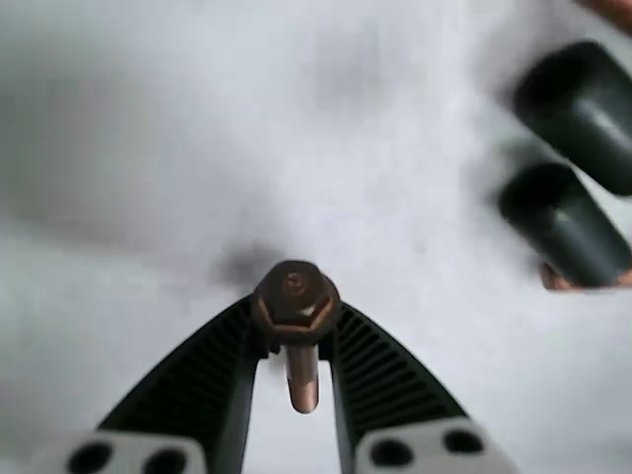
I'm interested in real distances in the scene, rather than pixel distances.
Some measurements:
How distant is pixel (x=558, y=207) from pixel (x=513, y=134)? Reply in plain English. Answer: approx 0.021 metres
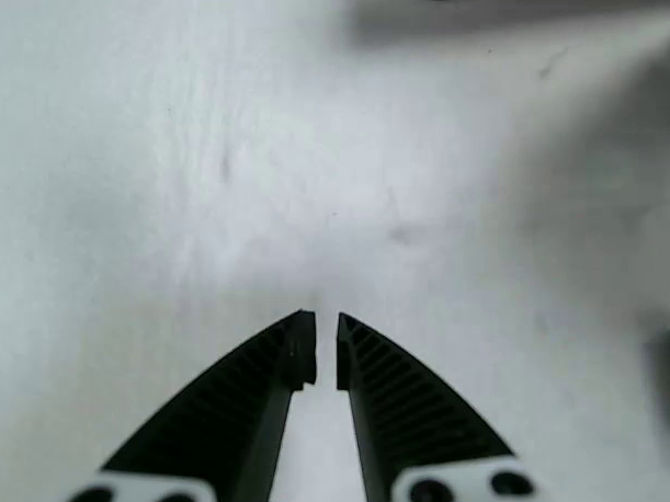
How distant is pixel (x=287, y=38) from pixel (x=174, y=112)? Reply in plain English. Answer: approx 0.056 metres
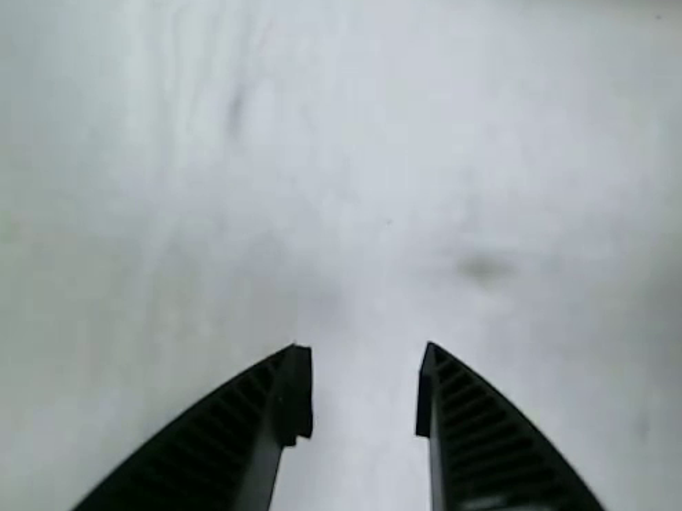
How distant is pixel (x=101, y=400) from pixel (x=119, y=222)? Reply in plain English. Answer: approx 0.046 metres
